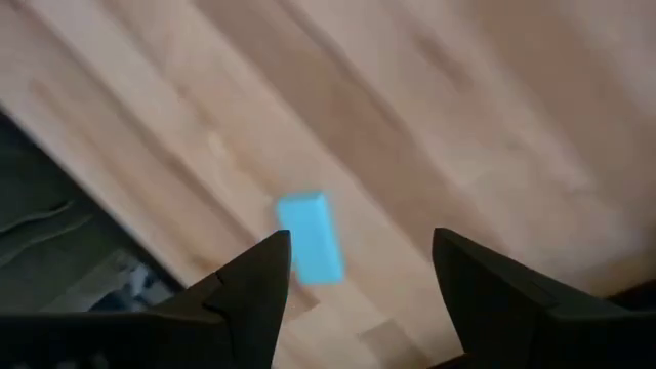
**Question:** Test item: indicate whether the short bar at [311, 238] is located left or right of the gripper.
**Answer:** left

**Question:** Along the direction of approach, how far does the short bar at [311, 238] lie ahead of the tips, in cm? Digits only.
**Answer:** 9.8

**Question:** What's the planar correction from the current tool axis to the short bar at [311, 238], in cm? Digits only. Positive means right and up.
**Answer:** (-2.6, -5.5)

